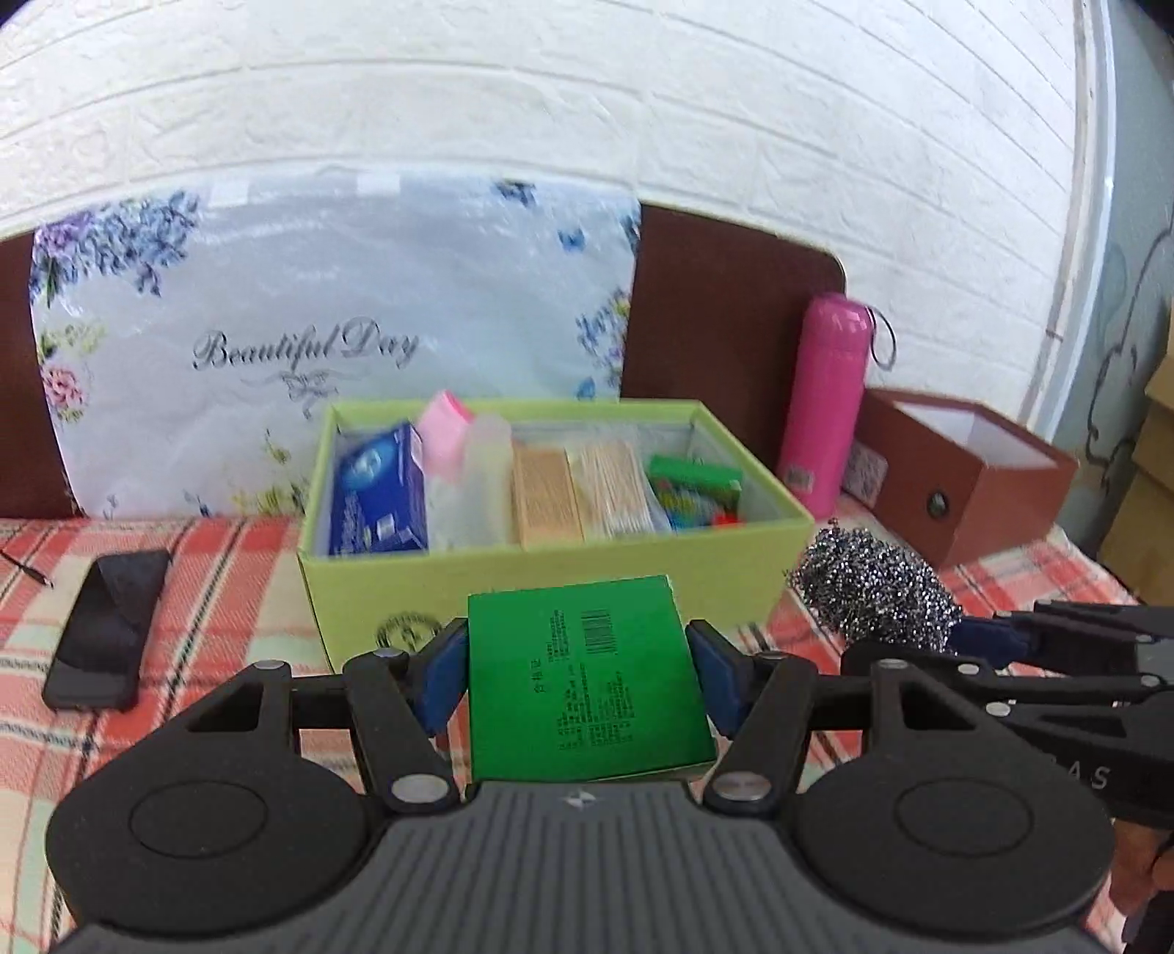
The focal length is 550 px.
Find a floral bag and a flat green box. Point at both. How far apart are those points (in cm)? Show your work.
Floral bag: pixel (331, 331), depth ≈ 33.7 cm
Flat green box: pixel (588, 676), depth ≈ 12.8 cm
Difference across the image ≈ 23.4 cm
Depth difference = 33.7 - 12.8 = 20.9 cm
Straight-line distance = √(difference across the image² + depth difference²) = √(23.4² + 20.9²) = 31.4 cm
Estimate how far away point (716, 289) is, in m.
0.40
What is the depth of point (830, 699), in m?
0.09
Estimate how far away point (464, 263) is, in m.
0.34
